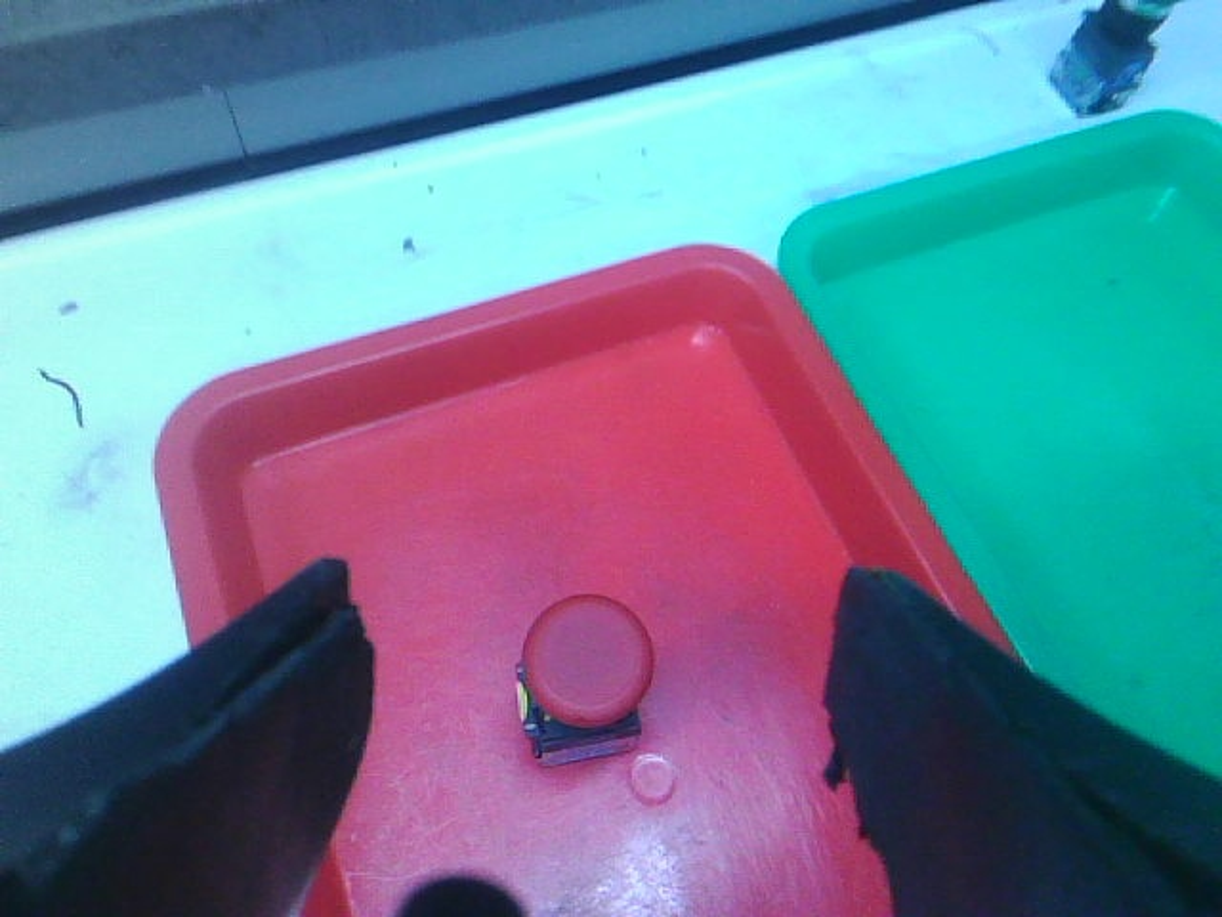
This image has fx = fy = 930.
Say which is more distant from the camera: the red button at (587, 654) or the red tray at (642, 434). the red tray
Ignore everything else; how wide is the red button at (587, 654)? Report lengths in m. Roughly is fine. 0.04 m
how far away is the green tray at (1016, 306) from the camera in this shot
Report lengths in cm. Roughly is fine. 44 cm
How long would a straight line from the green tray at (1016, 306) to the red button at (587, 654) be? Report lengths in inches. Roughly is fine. 11 in
